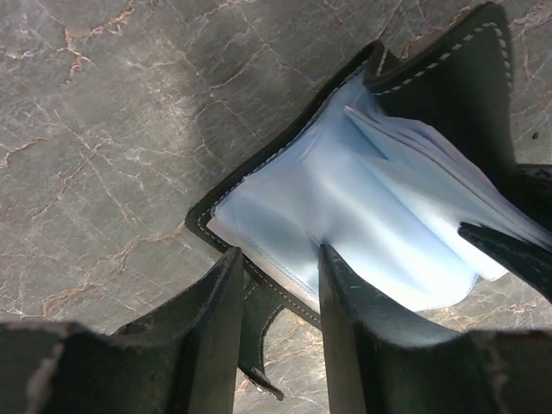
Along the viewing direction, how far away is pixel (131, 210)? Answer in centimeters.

14.2 cm

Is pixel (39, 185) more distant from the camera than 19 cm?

no

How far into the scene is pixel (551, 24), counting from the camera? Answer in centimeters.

11.6 cm

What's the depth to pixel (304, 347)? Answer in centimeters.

18.6 cm

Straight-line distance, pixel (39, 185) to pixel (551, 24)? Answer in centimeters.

18.1 cm

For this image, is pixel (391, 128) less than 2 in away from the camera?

no

